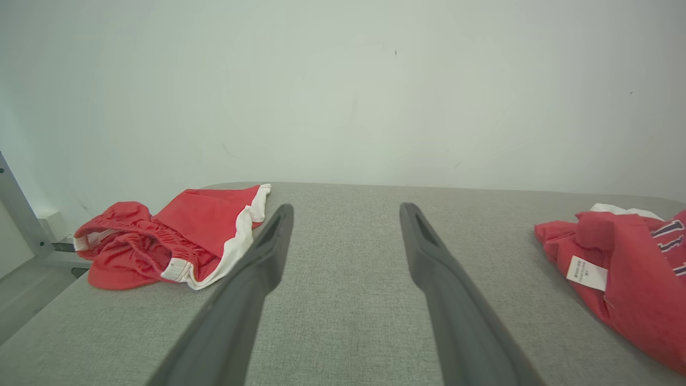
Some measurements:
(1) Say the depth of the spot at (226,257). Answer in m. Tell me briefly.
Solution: From where the picture was taken, the spot at (226,257) is about 0.265 meters away.
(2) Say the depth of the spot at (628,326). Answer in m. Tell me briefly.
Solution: From where the picture was taken, the spot at (628,326) is about 0.207 meters away.
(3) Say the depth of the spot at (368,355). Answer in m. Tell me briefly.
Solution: From where the picture was taken, the spot at (368,355) is about 0.207 meters away.
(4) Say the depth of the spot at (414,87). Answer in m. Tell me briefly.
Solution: From where the picture was taken, the spot at (414,87) is about 0.576 meters away.
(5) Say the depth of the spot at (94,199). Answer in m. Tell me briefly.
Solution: From where the picture was taken, the spot at (94,199) is about 0.693 meters away.
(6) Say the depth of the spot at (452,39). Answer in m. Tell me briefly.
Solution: From where the picture was taken, the spot at (452,39) is about 0.538 meters away.
